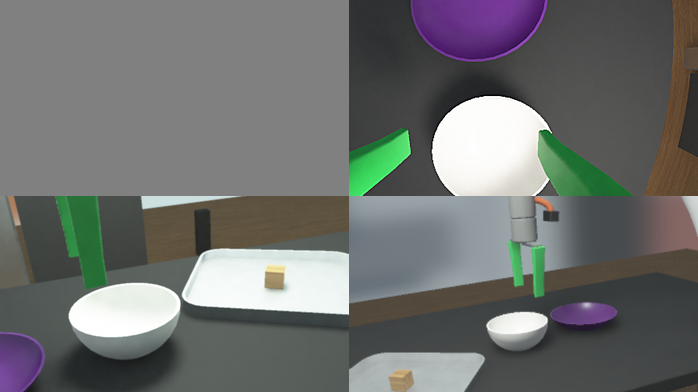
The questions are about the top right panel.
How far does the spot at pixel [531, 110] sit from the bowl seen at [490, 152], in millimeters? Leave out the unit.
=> 101
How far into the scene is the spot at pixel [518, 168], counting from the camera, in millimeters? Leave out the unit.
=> 278
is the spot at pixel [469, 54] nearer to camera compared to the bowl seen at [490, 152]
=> yes
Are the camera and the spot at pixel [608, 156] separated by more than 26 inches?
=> no
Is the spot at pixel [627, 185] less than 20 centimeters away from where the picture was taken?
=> no
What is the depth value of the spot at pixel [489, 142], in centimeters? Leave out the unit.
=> 27.9
